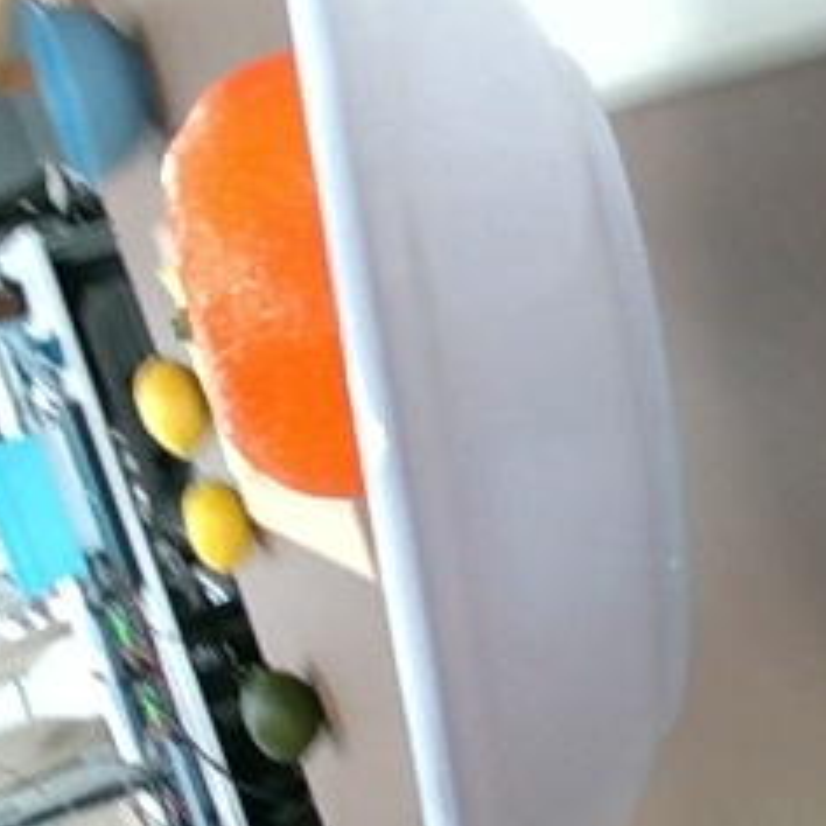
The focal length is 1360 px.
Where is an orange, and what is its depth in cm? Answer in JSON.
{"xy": [236, 166], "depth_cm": 20.1}
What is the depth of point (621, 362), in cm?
15.8
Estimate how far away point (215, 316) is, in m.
0.20
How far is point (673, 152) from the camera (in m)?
0.40
